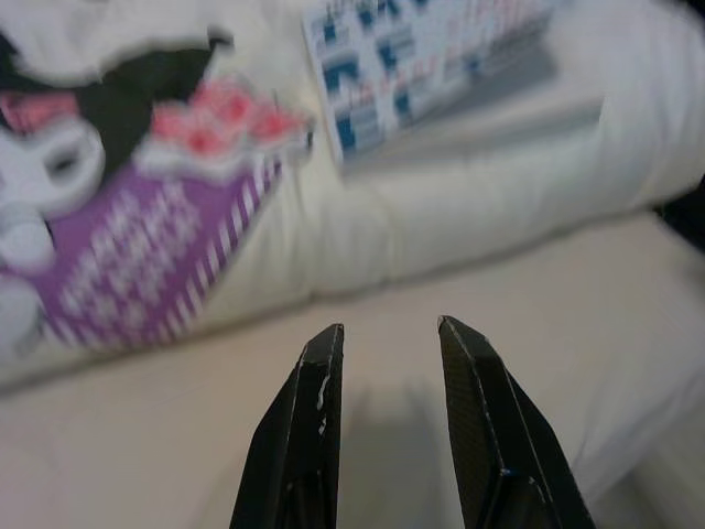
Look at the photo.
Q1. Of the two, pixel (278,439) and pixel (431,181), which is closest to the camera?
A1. pixel (278,439)

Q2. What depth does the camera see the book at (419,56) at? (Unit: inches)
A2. 10.3

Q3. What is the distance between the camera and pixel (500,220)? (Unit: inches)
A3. 10.1

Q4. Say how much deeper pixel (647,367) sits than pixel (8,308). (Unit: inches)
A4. 1.5

